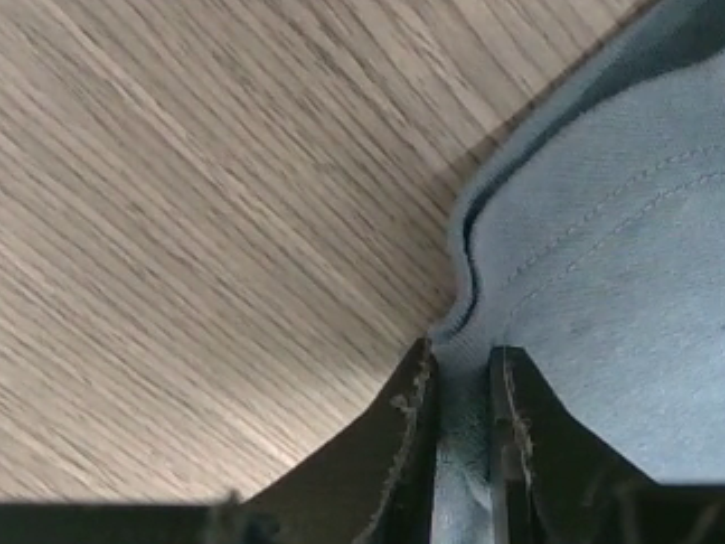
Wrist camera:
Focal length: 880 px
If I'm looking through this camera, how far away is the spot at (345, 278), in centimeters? 14.7 centimeters.
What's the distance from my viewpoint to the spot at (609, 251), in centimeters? 14.5 centimeters.
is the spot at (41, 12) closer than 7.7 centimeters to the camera No.
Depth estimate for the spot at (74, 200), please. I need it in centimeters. 13.9 centimeters.
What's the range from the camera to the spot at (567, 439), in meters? 0.098 meters.
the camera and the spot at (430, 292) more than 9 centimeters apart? Yes.
